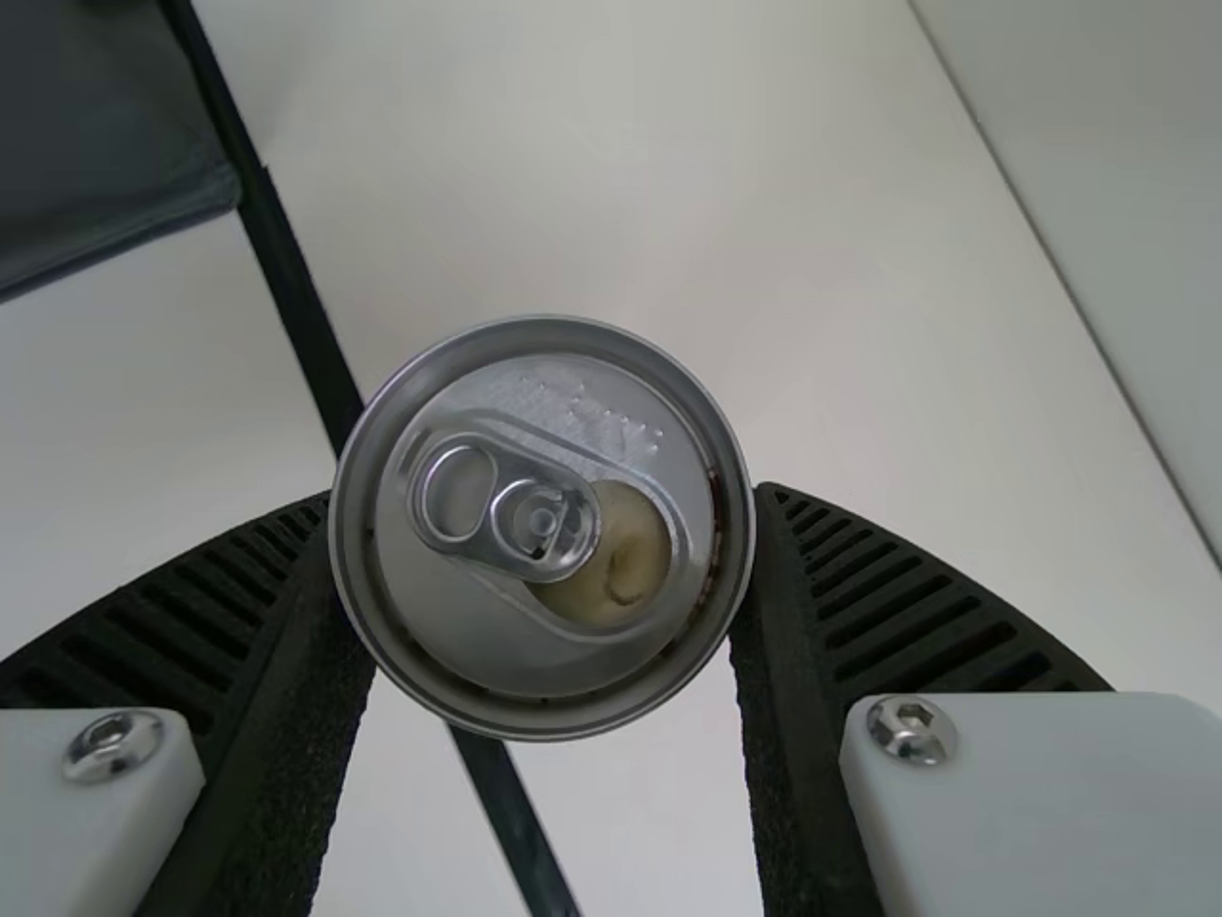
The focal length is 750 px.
Query: If a marble started at the black strip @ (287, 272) and rolled straight toward the right edge of the photo, would it cross the photo's centre line?
Result: yes
Query: In an unaltered print of this photo, which half, right or left, should you tell a friend to check for the black strip?
Result: left
